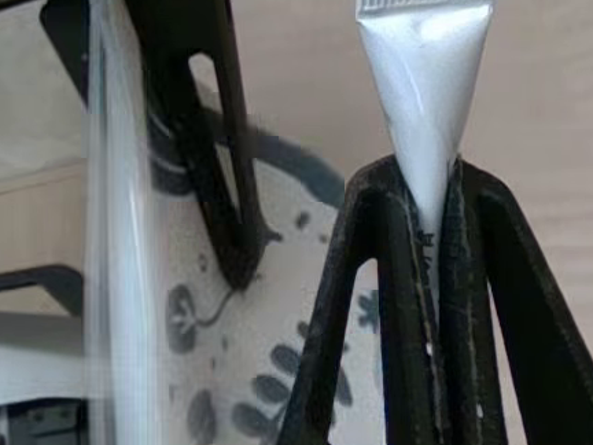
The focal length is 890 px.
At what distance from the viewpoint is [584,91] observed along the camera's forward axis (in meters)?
0.290

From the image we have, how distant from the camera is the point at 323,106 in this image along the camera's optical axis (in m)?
0.298

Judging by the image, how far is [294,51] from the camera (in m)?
0.308

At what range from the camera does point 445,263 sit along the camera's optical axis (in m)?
0.108

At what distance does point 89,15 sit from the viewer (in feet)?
0.595

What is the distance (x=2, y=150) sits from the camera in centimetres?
125.6

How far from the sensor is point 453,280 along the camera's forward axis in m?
0.105

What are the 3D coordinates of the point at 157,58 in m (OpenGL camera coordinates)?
(-0.029, 0.034, -0.185)

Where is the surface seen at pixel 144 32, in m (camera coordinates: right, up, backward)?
(-0.031, 0.039, -0.183)

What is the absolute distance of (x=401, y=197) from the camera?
11.3cm

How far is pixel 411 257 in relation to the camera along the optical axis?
10.7 centimetres

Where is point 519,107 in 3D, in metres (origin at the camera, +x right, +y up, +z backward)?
(0.075, 0.039, -0.290)
